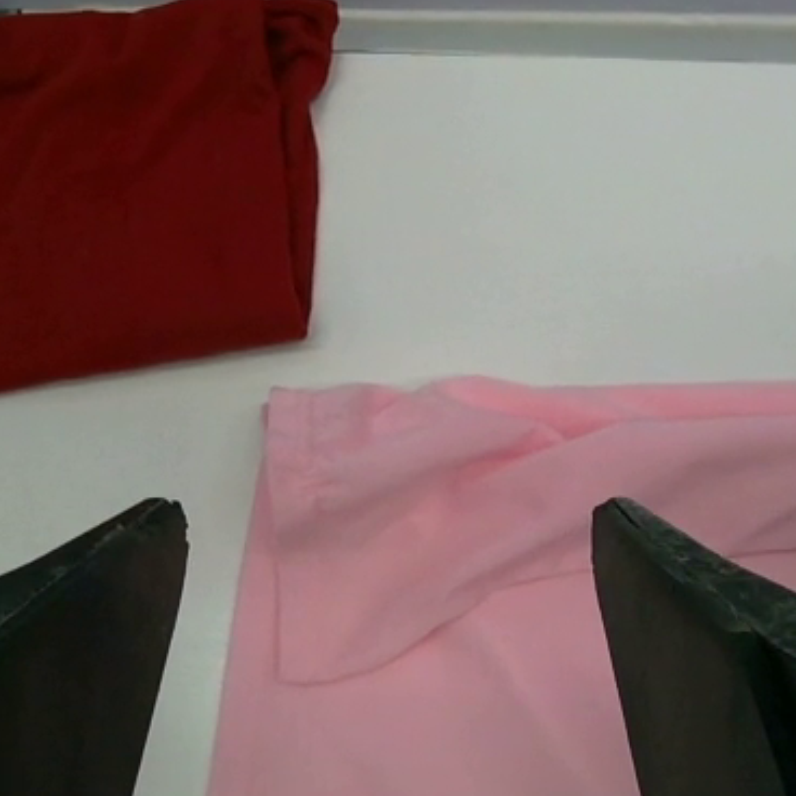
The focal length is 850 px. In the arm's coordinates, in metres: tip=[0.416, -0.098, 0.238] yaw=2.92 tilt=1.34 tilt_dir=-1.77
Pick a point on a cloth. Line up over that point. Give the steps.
Cloth: at (81, 189)
Where the gripper would land: (458, 694)
Offset right in the picture ≈ -0.186 m
Offset up in the picture ≈ 0.248 m
Picture right, in the arm's axes = (cos(yaw), sin(yaw)) = (cos(2.92), sin(2.92)) = (-0.976, 0.220)
Picture up, in the arm's axes = (-sin(yaw), cos(yaw)) = (-0.220, -0.976)
Move = offset right × picture right + offset up × picture up = -0.186 × (-0.976, 0.220) + 0.248 × (-0.220, -0.976) = (0.127, -0.283) m
New position = tip + move = (0.416, -0.098) + (0.127, -0.283) = (0.543, -0.381) m
Length of the move = √(0.127² + (-0.283)²) = 0.310 m
Lined up already (within 0.02 m)? 0.310 ≥ 0.02, so no
